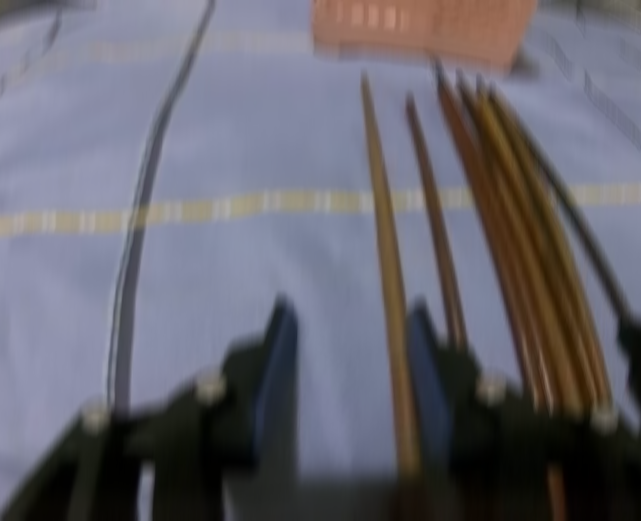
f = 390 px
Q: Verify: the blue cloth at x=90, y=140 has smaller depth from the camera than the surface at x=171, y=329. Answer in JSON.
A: {"answer": false}
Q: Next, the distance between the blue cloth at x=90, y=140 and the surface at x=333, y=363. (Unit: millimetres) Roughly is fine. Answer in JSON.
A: {"answer_mm": 161}
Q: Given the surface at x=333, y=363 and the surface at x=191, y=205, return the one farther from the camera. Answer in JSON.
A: {"answer": "surface at x=191, y=205"}
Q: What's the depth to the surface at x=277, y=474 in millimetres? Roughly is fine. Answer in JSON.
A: {"answer_mm": 103}
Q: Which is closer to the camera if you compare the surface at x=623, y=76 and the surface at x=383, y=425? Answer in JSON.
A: {"answer": "surface at x=383, y=425"}
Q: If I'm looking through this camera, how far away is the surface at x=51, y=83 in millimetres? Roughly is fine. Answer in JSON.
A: {"answer_mm": 199}
